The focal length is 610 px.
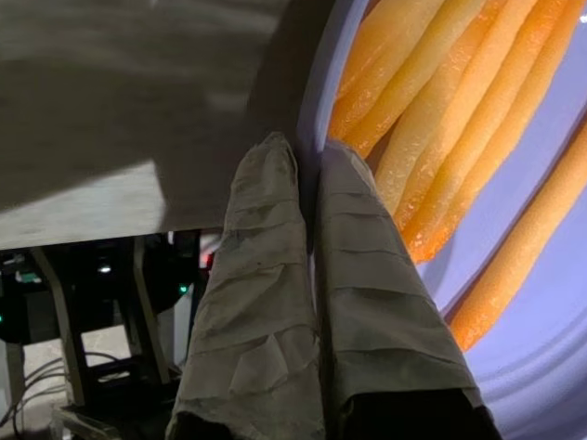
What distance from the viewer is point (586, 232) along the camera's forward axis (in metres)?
0.230

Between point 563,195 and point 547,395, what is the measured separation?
7.3 centimetres

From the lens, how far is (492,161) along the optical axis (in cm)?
18.5

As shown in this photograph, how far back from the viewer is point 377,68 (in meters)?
0.144

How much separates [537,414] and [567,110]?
106mm

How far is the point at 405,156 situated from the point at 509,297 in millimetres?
73

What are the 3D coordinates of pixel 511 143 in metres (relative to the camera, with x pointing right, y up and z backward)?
(0.065, 0.023, -0.187)

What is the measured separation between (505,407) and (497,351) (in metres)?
0.020

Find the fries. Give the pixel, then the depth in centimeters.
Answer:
(464, 67), 16.6 centimeters

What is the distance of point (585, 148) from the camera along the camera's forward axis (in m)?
0.211

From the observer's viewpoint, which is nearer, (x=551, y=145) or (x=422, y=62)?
(x=422, y=62)

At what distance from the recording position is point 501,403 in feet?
0.721

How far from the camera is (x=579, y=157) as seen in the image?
211 mm

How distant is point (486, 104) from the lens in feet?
0.578

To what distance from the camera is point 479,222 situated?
0.661 feet

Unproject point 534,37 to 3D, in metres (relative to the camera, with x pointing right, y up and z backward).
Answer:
(0.070, 0.053, -0.180)
